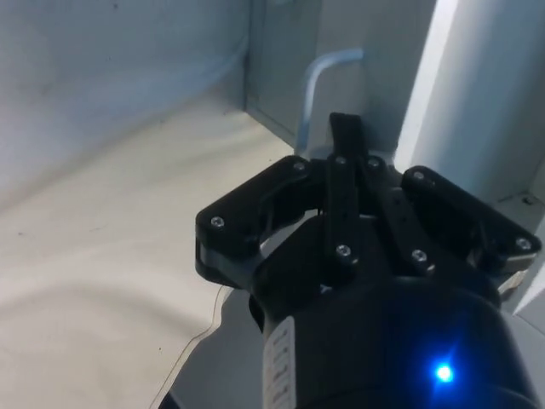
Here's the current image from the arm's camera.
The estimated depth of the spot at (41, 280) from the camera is 52.8 centimetres.
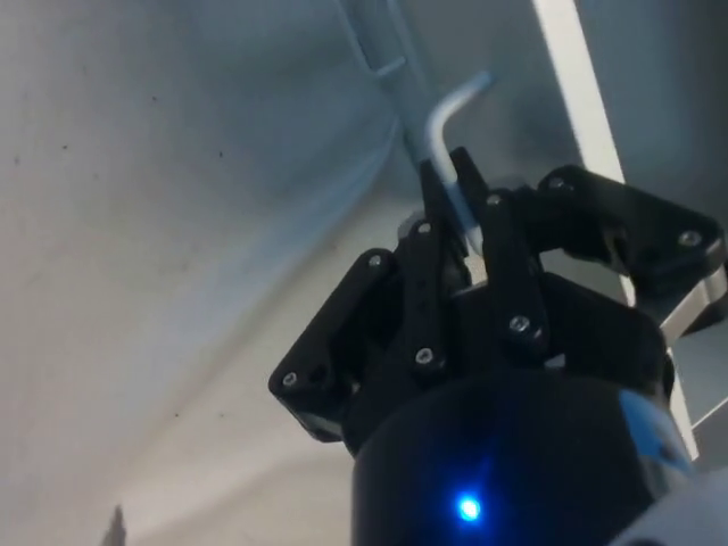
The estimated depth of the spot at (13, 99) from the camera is 42.5 centimetres.
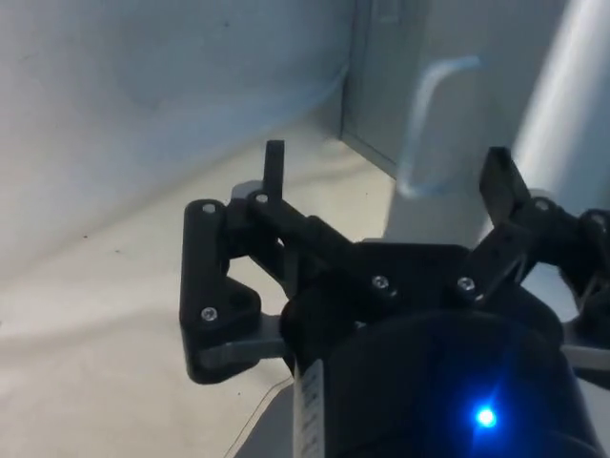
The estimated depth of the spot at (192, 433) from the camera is 75.3 centimetres.
